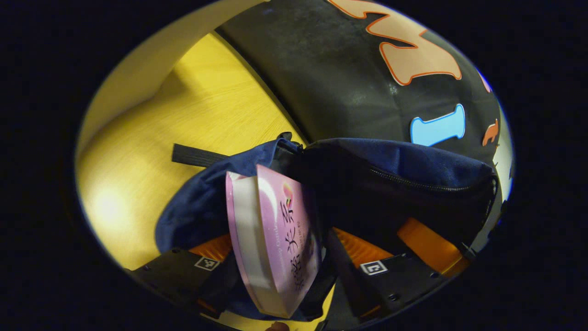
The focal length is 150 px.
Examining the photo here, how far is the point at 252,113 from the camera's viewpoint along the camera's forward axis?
0.923 ft

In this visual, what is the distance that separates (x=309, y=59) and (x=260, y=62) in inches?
5.38

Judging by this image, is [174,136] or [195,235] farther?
[174,136]

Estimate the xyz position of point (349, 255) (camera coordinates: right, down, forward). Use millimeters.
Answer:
(37, 67, 77)

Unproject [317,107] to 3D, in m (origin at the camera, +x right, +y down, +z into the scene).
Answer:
(0.061, -0.184, 0.363)

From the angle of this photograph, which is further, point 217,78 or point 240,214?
point 217,78

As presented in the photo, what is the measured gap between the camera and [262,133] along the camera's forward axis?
296 mm

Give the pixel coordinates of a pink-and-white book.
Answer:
[271,239]

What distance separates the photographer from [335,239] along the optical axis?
10.4 centimetres

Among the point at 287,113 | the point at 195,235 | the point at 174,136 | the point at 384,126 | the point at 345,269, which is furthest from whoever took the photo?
the point at 287,113

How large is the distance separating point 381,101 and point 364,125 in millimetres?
96

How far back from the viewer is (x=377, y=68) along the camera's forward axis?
0.753 feet

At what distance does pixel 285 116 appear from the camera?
1.341ft

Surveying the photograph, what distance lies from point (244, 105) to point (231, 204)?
0.855ft

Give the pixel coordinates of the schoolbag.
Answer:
(390,174)

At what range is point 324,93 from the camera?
324mm

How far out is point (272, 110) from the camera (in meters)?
0.360

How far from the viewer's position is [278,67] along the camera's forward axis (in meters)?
0.294
